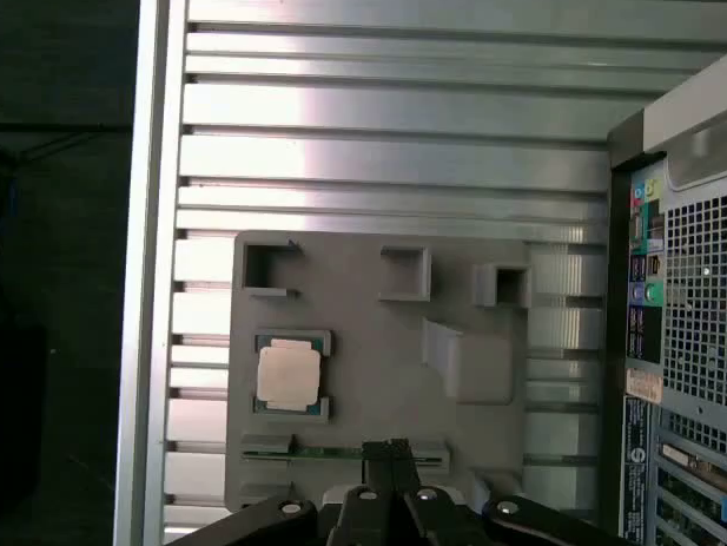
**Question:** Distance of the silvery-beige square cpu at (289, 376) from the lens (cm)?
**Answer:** 32.5 centimeters.

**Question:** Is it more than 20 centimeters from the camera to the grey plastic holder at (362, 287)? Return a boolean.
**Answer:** True

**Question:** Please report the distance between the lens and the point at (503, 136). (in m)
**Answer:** 0.356 meters.

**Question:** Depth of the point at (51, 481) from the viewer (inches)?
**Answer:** 45.8 inches.

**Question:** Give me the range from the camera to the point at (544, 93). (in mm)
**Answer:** 359 millimeters.

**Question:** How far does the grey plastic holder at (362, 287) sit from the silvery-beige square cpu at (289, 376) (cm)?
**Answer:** 8.2 centimeters.

